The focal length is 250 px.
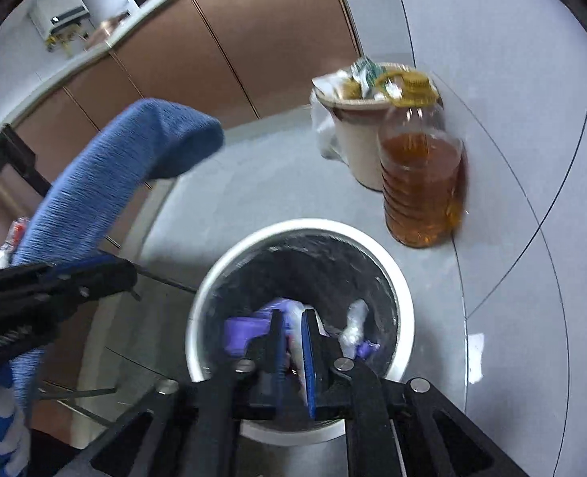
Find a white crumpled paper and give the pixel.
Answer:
(297, 361)

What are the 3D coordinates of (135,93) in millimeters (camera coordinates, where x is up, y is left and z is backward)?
(658, 693, -793)

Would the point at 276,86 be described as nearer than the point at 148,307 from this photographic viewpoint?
No

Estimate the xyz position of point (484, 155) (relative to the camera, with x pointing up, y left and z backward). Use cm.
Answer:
(12.5, -27.5, -26.5)

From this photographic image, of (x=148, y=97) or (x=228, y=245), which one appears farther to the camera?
(x=148, y=97)

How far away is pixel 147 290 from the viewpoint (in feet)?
2.371

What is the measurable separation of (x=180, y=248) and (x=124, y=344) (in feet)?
1.289

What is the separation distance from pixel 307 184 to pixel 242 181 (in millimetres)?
262

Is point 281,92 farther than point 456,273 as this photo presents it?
Yes

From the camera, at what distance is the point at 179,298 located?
2.148ft

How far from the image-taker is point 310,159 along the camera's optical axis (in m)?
0.806

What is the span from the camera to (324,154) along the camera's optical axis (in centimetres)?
78.2

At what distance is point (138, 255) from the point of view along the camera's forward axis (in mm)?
863

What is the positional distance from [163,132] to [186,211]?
0.657 metres

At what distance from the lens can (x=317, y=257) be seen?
0.317 m

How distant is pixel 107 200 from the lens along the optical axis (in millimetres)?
208

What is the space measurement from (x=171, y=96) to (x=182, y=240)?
0.643m

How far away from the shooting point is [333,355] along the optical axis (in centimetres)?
8.6
